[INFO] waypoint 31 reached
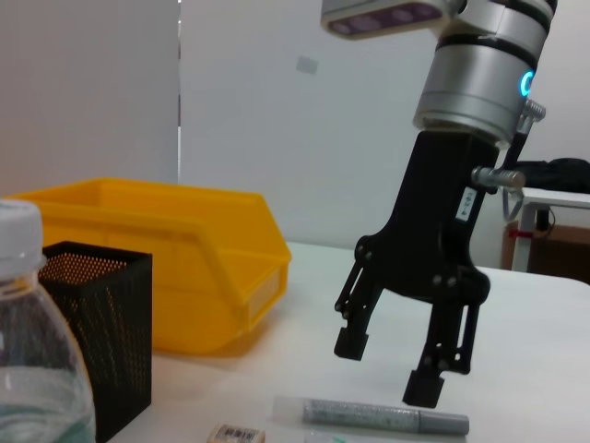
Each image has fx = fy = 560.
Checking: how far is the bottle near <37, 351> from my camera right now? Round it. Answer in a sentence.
The z-distance from the camera to the bottle near <37, 351> is 18 cm.
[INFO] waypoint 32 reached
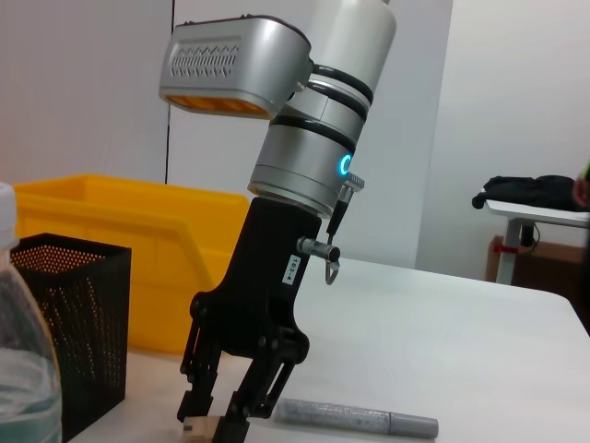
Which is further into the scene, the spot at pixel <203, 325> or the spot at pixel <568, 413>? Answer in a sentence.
Looking at the spot at pixel <203, 325> and the spot at pixel <568, 413>, the one further back is the spot at pixel <568, 413>.
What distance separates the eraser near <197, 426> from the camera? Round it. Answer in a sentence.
The camera depth at the eraser near <197, 426> is 33 cm.
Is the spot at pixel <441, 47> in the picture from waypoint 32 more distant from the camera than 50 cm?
yes
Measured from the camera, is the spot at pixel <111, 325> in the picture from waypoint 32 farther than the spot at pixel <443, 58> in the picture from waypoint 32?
no
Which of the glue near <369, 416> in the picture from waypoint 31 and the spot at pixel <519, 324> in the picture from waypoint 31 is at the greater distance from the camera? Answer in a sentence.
Between the spot at pixel <519, 324> in the picture from waypoint 31 and the glue near <369, 416> in the picture from waypoint 31, the one that lies farther from the camera is the spot at pixel <519, 324> in the picture from waypoint 31.
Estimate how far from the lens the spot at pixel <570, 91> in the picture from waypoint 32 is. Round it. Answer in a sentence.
The spot at pixel <570, 91> in the picture from waypoint 32 sits 237 cm from the camera.
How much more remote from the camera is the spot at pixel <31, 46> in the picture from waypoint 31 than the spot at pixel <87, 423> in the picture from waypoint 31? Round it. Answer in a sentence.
The depth of the spot at pixel <31, 46> in the picture from waypoint 31 exceeds that of the spot at pixel <87, 423> in the picture from waypoint 31 by 38 cm.
